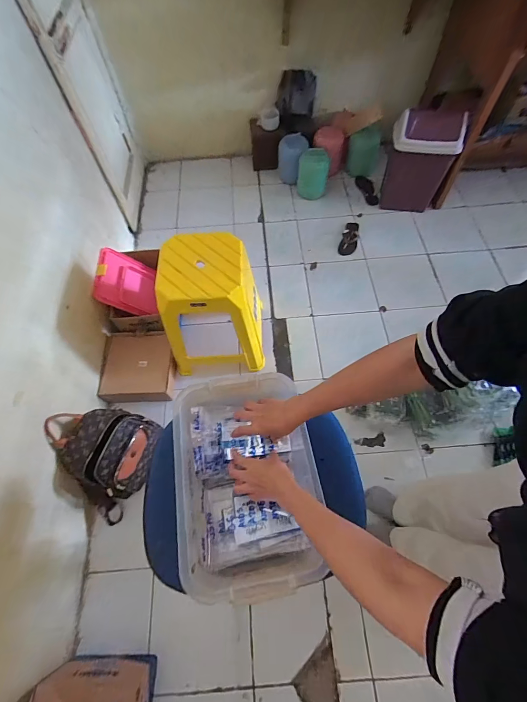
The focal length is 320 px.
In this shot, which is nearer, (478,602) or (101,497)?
(478,602)

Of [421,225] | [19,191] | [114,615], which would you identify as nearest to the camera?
[19,191]

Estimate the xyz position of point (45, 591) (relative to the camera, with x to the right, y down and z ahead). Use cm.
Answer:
(-57.5, 63.5, 85.3)

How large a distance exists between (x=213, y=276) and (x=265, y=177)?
115.2 cm

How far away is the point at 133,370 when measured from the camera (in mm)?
1219

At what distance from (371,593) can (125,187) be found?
1.68 meters

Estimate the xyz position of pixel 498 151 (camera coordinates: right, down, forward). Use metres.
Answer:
(1.254, -1.066, 1.726)

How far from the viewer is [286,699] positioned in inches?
33.92

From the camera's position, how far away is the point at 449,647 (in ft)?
0.72

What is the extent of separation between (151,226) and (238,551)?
1578mm

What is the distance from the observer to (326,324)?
1405 mm

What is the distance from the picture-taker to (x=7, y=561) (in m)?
0.74

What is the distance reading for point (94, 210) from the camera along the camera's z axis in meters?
1.21

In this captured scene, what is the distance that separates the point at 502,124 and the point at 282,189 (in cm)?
121.4

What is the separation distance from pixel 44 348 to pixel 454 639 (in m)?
1.03

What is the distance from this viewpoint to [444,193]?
1.68 meters

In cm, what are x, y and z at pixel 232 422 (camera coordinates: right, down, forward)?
(-6.2, 14.2, 63.9)

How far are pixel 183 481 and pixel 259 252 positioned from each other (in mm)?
1237

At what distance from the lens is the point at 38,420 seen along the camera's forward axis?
0.87 meters

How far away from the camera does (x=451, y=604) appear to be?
0.24 meters

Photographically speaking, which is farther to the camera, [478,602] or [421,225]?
[421,225]

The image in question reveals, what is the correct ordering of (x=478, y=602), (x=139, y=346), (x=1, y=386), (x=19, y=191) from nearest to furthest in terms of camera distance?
(x=478, y=602), (x=1, y=386), (x=19, y=191), (x=139, y=346)

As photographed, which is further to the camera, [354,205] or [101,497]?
[354,205]
